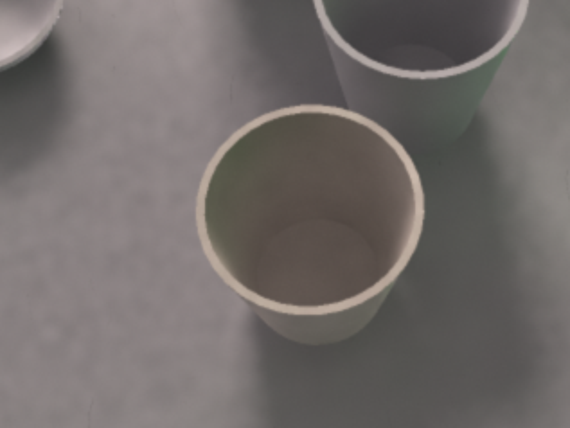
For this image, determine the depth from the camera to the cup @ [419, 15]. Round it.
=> 47 cm or so.
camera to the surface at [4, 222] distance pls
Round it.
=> I'd say 47 cm.
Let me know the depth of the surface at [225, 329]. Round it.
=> Looks like 45 cm.
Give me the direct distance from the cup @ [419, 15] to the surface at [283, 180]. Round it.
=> Straight line: 10 cm.
